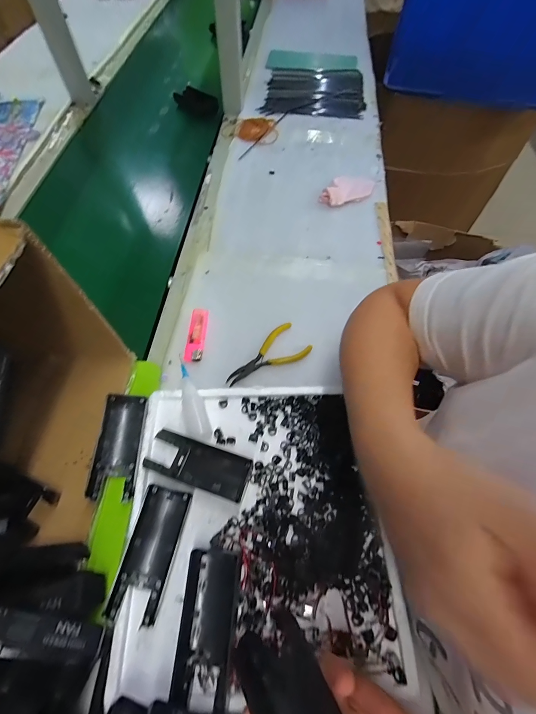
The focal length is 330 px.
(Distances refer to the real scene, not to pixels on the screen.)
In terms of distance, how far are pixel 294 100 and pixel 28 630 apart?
940 mm

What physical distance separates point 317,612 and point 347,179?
25.16 inches

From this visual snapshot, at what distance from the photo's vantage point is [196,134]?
0.830 meters

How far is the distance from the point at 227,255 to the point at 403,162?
0.894 meters

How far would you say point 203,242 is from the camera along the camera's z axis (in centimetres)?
53.4

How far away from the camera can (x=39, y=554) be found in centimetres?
28.4

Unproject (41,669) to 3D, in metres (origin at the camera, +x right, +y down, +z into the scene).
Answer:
(-0.177, 0.243, 0.254)

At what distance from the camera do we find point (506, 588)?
0.136 metres

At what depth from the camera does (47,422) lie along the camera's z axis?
36.8cm

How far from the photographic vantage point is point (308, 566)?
299 mm

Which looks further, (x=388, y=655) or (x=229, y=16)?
(x=229, y=16)

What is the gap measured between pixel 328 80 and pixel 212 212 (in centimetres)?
51.8

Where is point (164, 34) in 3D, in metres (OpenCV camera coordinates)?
(-0.367, -1.146, 1.160)

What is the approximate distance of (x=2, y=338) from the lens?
0.348 metres

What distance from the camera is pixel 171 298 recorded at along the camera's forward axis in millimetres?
477

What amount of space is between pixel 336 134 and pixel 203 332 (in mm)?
543

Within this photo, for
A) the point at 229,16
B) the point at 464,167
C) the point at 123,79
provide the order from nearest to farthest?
1. the point at 229,16
2. the point at 123,79
3. the point at 464,167

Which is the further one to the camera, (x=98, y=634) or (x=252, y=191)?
(x=252, y=191)

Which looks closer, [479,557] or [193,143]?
[479,557]

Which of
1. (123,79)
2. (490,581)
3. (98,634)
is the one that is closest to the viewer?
(490,581)

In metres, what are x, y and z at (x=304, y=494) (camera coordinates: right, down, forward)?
(0.038, 0.142, 0.337)

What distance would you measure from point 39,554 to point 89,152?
0.962 m

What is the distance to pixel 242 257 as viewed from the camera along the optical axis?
0.515 metres
